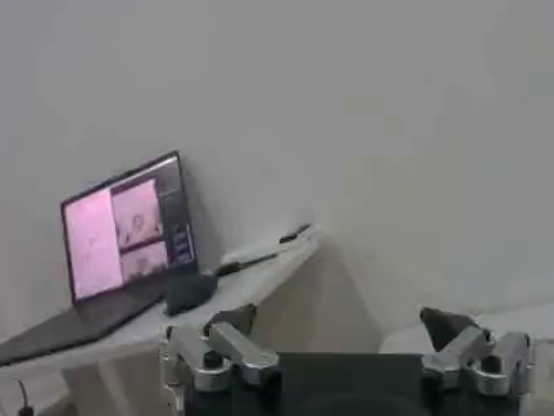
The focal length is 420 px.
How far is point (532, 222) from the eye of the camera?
62.7 centimetres

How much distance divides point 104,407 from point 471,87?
94.4cm

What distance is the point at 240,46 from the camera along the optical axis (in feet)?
2.613

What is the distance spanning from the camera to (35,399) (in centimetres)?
127.5

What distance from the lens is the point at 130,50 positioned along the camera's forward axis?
91.4cm

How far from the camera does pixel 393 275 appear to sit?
75.3 centimetres

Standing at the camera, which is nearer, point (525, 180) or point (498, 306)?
point (525, 180)

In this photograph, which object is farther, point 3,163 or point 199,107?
point 3,163

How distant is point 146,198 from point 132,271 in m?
0.160

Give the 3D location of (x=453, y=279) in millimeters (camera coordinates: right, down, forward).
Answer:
(306, 123, 704)

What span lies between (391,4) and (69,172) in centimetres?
83.4

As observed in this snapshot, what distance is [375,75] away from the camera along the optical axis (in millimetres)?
693

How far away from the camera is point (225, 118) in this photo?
84.5 centimetres

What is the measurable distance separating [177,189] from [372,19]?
49.7cm

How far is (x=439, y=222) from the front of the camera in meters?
0.695

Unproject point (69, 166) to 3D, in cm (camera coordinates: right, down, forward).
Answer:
(-49.5, -10.1, 107.0)
